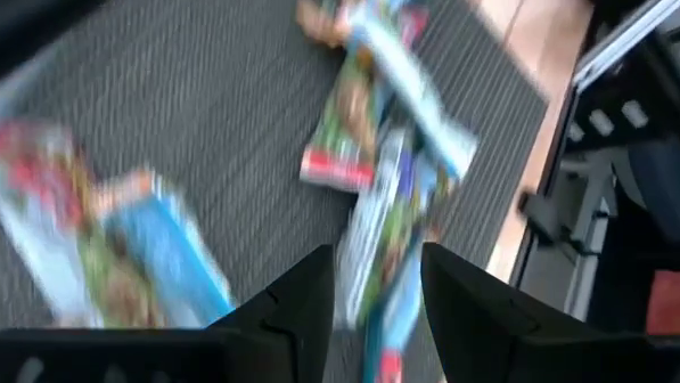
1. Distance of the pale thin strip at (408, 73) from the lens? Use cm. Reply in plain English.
The distance between the lens and the pale thin strip at (408, 73) is 22.9 cm.
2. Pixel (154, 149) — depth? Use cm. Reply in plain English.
The estimated depth of pixel (154, 149) from the camera is 18.9 cm.
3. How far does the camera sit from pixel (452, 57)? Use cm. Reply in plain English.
The distance between the lens and pixel (452, 57) is 30.6 cm.
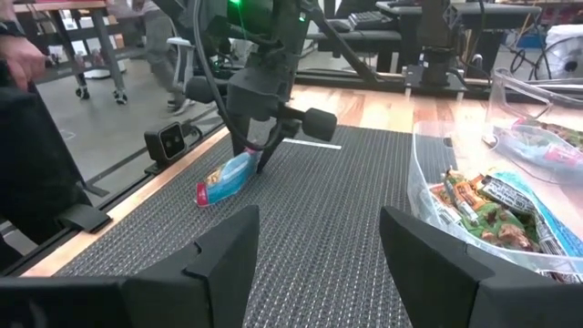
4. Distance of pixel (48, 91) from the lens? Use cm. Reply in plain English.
The distance between the lens and pixel (48, 91) is 347.6 cm.
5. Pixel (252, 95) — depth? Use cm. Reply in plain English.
The estimated depth of pixel (252, 95) from the camera is 31.1 cm.
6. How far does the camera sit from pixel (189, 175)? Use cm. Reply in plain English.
The distance between the lens and pixel (189, 175) is 40.0 cm.
